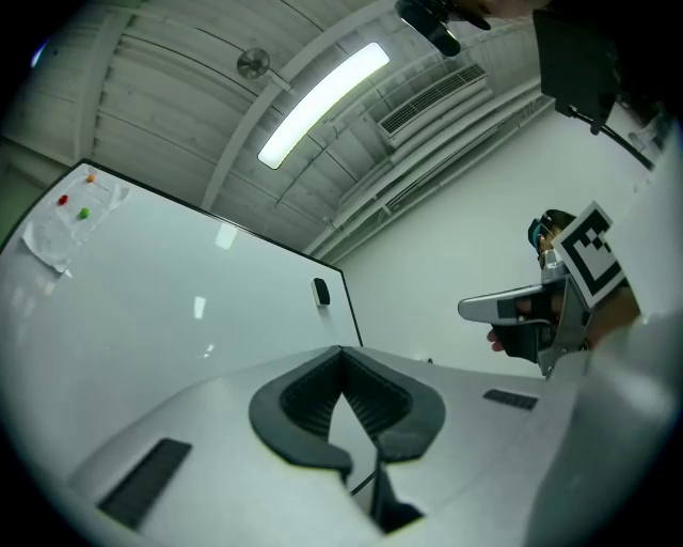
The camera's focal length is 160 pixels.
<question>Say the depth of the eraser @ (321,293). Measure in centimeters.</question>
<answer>About 62.3 centimeters from the camera.</answer>
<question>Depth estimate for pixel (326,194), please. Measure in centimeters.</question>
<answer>Maybe 176.3 centimeters.</answer>
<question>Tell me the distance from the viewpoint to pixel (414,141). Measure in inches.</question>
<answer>It's about 46.0 inches away.</answer>
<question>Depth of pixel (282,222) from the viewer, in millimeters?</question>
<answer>About 1918 millimeters from the camera.</answer>
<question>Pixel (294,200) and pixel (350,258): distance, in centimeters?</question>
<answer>~100.3 centimeters</answer>
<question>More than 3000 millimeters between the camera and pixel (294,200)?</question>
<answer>no</answer>
